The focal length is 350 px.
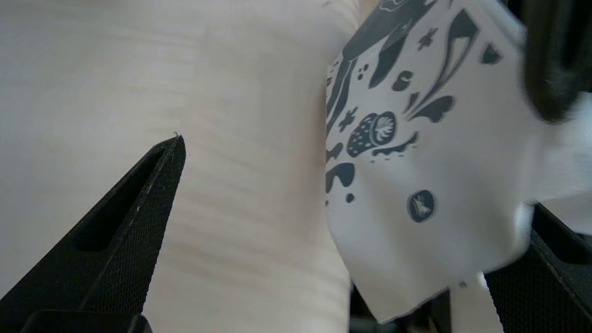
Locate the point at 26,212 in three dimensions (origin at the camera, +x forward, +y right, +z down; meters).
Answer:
(0.192, -0.149, 0.026)

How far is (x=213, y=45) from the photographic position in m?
0.253

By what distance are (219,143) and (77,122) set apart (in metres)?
0.085

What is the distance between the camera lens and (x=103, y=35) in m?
0.231

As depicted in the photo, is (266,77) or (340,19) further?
(340,19)

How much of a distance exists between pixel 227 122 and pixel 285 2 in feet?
0.400

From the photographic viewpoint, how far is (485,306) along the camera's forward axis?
35.6 centimetres

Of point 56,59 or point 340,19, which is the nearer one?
point 56,59

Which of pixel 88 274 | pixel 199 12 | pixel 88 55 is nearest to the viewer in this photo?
pixel 88 274

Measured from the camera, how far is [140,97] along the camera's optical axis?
224 millimetres

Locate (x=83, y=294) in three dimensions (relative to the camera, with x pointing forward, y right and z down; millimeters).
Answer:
(66, -40, 24)

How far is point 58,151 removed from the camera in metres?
0.201

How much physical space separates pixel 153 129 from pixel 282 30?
0.420ft

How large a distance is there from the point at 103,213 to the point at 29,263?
145 millimetres

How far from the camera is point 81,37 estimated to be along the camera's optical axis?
0.226 meters

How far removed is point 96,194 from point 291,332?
13.7 cm

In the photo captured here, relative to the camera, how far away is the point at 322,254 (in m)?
0.223

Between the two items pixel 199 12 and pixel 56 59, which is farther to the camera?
pixel 199 12

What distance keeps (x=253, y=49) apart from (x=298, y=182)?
10.7 centimetres

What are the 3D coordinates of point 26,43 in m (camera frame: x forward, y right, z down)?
(0.215, -0.169, -0.077)

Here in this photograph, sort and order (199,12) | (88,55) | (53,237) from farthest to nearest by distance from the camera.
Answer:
(199,12) > (88,55) > (53,237)

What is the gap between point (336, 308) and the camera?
215mm

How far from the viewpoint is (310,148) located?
0.246m
